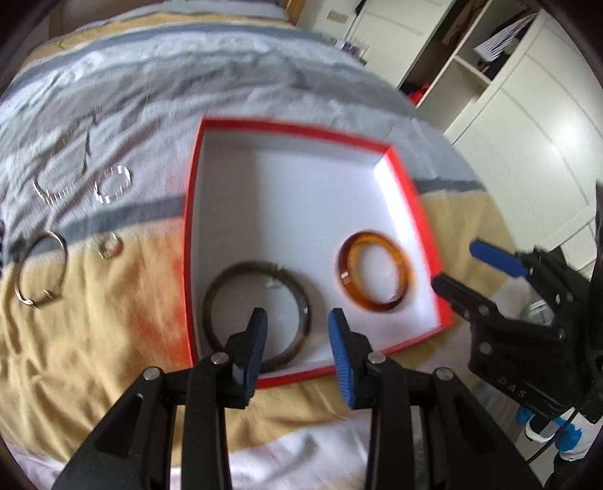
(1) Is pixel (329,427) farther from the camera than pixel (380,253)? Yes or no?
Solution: no
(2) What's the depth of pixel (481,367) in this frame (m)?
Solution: 0.082
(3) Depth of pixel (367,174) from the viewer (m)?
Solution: 0.253
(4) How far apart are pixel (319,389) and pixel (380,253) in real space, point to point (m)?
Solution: 0.135
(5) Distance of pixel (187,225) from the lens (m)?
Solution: 0.129
